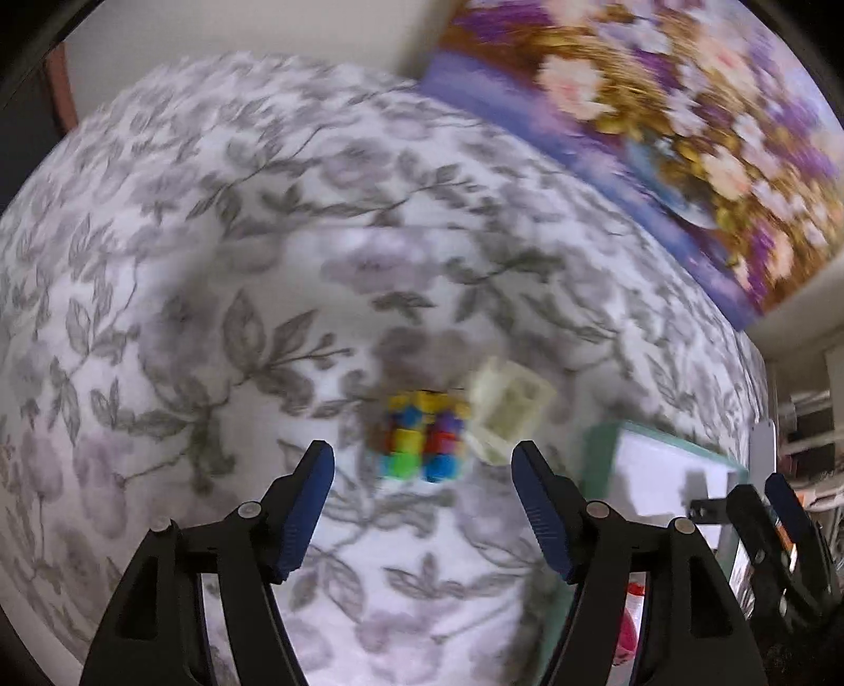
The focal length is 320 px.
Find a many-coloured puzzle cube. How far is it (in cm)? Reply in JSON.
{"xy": [426, 420], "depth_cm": 14.3}
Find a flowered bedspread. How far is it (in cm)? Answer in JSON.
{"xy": [256, 248], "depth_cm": 16.8}
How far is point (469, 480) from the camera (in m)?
0.173
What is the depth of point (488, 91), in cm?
25.4
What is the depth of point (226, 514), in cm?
13.4
